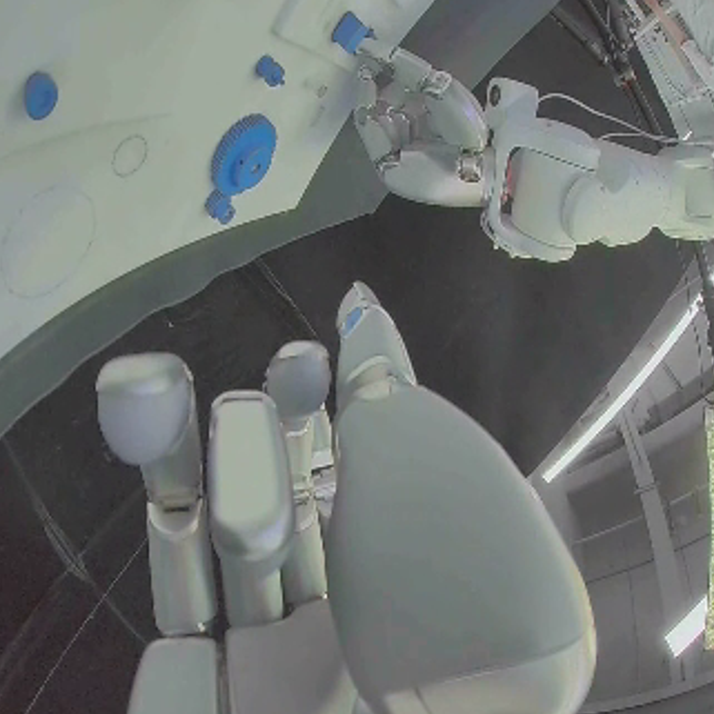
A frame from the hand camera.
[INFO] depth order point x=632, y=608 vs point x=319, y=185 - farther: Point x=632, y=608
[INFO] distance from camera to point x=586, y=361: 0.923 metres
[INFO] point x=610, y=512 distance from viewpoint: 2.022 metres
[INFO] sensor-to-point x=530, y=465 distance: 1.143 metres
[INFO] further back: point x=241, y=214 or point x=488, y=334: Point x=488, y=334
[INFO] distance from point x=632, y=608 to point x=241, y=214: 3.138 metres
